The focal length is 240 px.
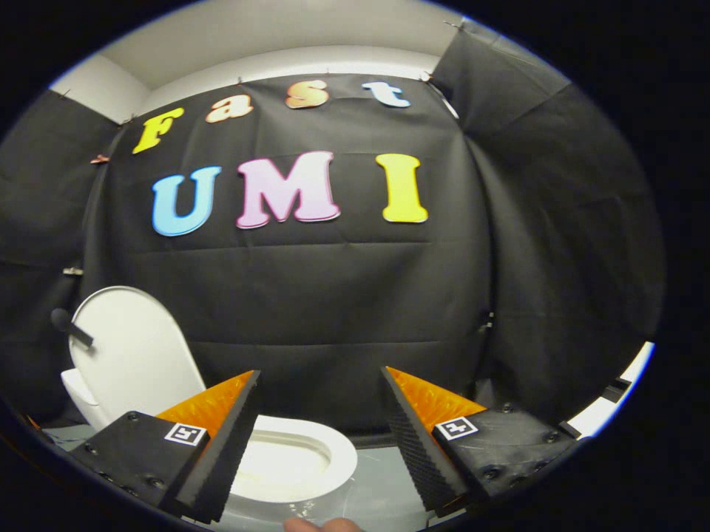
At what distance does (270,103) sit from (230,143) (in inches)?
12.84

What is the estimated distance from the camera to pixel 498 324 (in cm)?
76.6

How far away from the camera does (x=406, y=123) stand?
888 millimetres

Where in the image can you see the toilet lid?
(134, 355)

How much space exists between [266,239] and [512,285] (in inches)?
34.88

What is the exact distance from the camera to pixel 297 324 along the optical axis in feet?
2.541

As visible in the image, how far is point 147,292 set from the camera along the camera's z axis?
0.758 meters

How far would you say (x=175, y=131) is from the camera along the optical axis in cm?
83.5

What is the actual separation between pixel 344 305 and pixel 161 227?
0.856 m

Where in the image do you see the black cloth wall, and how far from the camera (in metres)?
(319, 311), 0.782 metres

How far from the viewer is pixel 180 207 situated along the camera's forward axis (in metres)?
0.800

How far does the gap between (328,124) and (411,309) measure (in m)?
0.908

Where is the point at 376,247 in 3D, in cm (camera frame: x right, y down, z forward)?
(7.1, -6.9, 80.6)

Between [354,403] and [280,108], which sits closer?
[354,403]

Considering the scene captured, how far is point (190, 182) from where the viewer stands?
814mm

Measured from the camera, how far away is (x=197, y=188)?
2.661ft

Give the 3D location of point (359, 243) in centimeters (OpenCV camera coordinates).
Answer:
(1.5, -8.6, 80.6)

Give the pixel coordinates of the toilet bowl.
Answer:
(313, 450)
